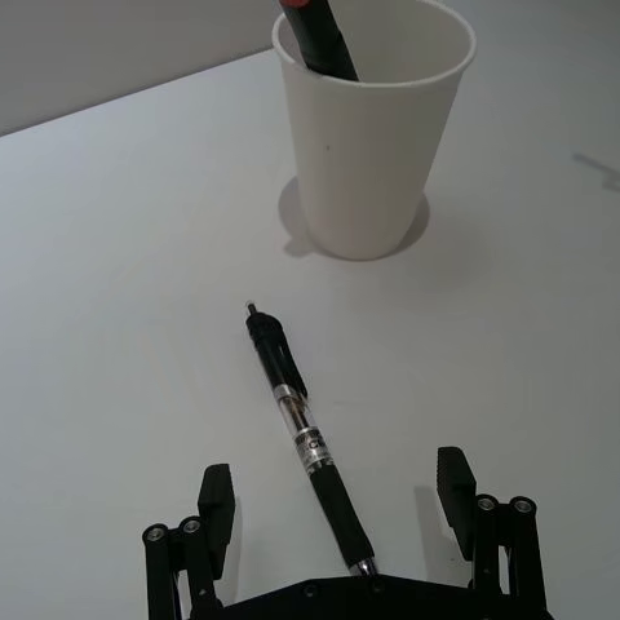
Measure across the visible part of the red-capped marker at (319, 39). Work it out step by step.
Actual size ≈ 1.6 cm
Opposite edges: (299, 48), (340, 31)
Size in pixels = √((340 - 299)² + (48 - 31)²) = 44 px
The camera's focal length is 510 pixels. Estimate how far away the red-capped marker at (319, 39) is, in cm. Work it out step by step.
Depth = focal length × actual size / size in pixels = 510 × 1.6 / 44 = 18.5 cm
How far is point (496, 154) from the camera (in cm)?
36.9
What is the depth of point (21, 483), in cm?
20.9
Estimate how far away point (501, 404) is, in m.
0.240
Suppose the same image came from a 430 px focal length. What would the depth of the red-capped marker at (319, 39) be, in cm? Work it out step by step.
Depth = focal length × actual size / size in pixels = 430 × 1.6 / 44 = 15.6 cm
